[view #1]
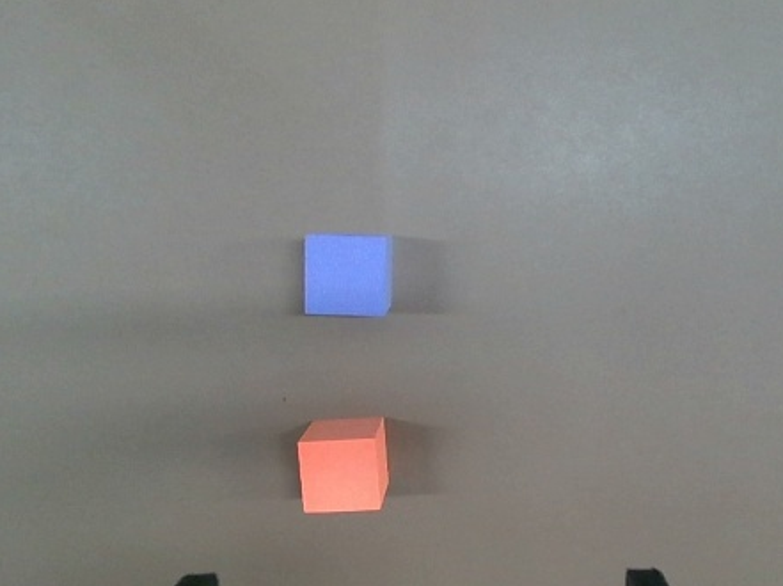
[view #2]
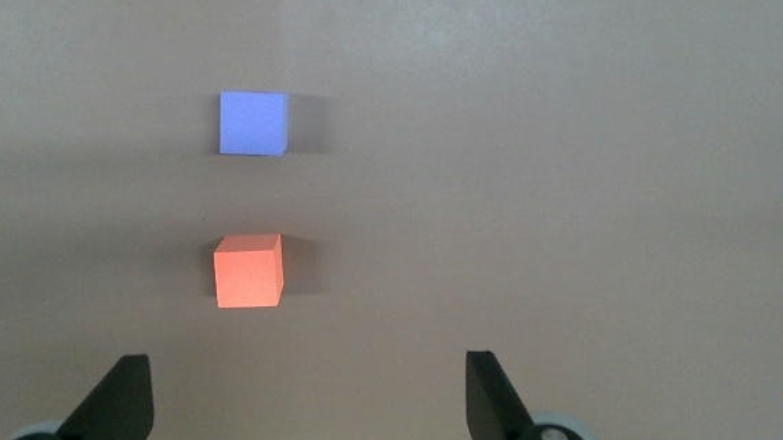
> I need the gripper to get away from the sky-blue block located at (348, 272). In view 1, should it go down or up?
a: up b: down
b: down
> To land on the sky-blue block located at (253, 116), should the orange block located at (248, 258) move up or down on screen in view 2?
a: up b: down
a: up
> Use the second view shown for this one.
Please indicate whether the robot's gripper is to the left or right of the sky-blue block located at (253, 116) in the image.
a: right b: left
a: right
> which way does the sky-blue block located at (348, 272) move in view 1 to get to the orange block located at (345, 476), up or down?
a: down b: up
a: down
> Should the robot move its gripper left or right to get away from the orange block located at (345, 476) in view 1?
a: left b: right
b: right
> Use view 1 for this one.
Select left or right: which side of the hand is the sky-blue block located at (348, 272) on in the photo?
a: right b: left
b: left
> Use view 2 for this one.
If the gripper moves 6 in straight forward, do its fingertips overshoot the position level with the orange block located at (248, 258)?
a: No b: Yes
a: No
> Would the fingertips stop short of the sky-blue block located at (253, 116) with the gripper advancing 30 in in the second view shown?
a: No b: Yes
a: No
